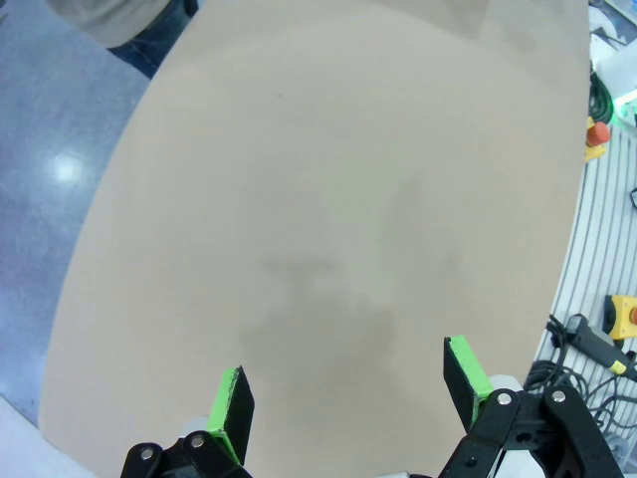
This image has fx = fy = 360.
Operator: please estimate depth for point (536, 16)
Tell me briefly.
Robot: Around 0.434 meters.
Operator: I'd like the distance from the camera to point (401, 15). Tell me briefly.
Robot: Roughly 0.430 meters.
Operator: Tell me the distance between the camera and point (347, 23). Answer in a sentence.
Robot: It's about 0.428 meters away.
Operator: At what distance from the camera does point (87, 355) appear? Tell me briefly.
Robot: Depth: 0.386 meters.
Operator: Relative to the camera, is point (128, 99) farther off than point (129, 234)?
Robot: Yep.
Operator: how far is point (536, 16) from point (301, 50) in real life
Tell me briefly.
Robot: Around 0.403 meters.
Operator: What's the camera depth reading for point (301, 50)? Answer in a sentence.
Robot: That's 0.423 meters.
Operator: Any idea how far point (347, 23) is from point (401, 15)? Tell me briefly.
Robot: Roughly 0.080 meters in a straight line.
